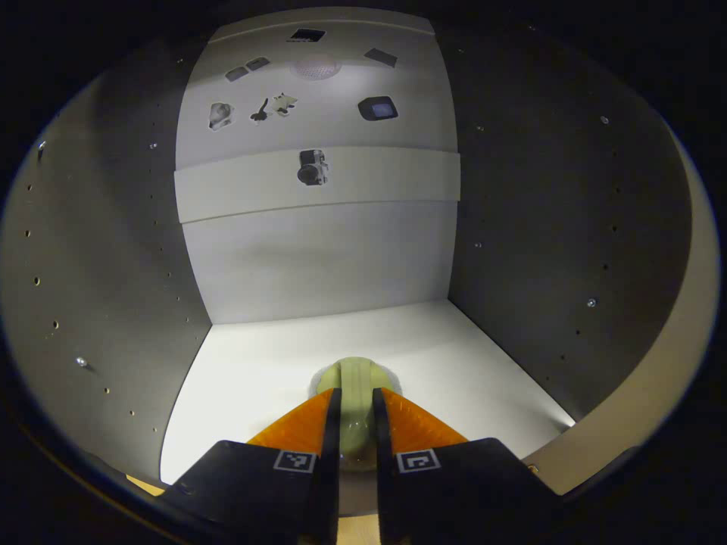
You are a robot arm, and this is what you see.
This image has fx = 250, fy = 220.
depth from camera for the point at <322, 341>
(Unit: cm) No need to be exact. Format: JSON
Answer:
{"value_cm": 29}
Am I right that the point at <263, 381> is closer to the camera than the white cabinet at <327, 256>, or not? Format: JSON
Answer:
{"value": true}
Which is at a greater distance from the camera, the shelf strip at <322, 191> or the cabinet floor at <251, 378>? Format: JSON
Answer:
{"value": "shelf strip"}
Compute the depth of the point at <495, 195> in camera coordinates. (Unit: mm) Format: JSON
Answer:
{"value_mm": 230}
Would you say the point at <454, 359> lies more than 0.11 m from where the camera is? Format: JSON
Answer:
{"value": true}
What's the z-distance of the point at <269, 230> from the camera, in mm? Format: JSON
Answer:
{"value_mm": 269}
